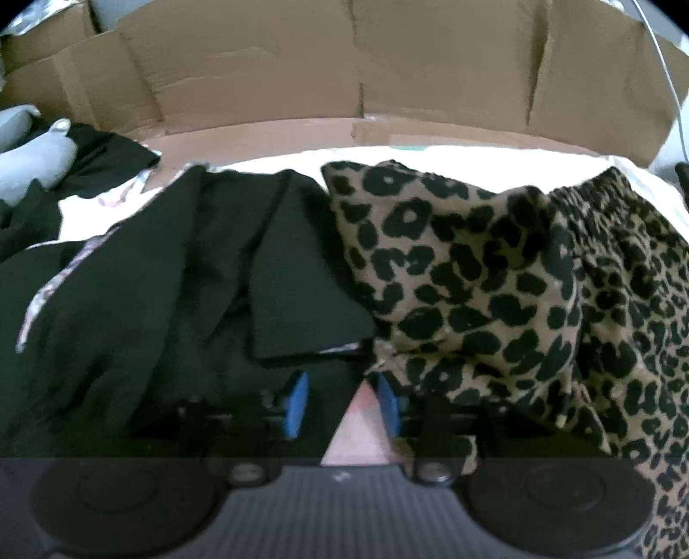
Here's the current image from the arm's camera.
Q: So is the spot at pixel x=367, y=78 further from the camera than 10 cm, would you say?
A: yes
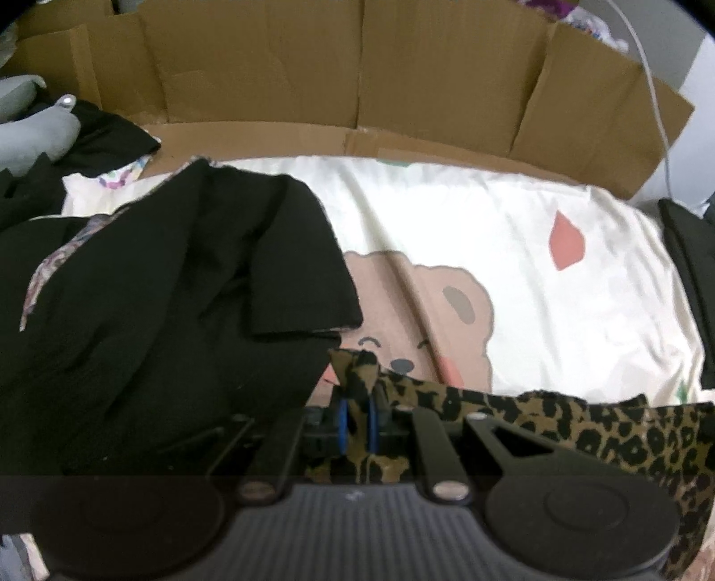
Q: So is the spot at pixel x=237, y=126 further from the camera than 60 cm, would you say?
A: no
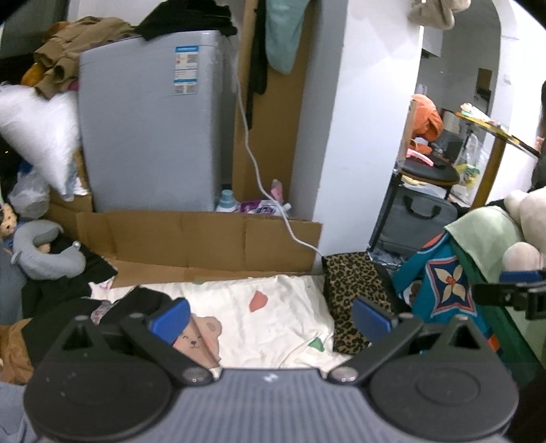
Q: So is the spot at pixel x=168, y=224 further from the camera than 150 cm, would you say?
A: no
